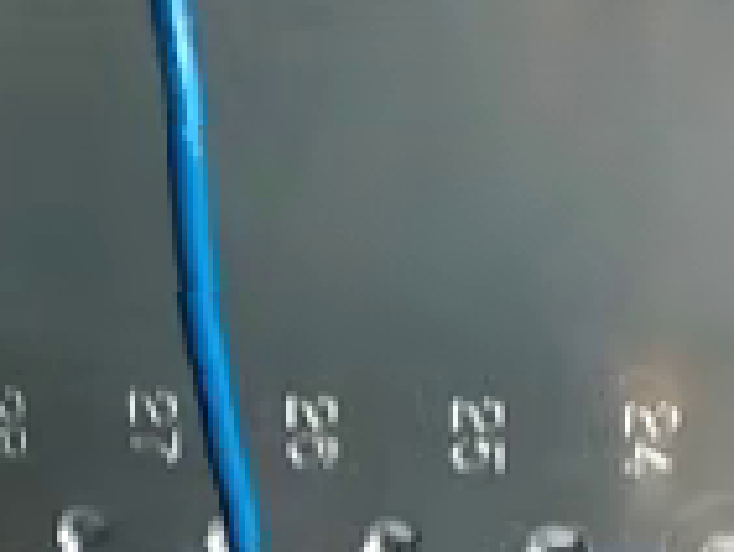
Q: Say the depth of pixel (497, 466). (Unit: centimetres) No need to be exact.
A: Looks like 19 centimetres.
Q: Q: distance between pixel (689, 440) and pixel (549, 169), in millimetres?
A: Estimated: 35 millimetres.
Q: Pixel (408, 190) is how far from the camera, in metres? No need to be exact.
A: I'd say 0.18 metres.
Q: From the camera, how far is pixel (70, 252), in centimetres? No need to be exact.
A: Roughly 19 centimetres from the viewpoint.
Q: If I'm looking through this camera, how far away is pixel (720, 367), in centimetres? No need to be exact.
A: Looks like 18 centimetres.
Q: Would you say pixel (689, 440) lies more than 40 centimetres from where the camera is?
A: no
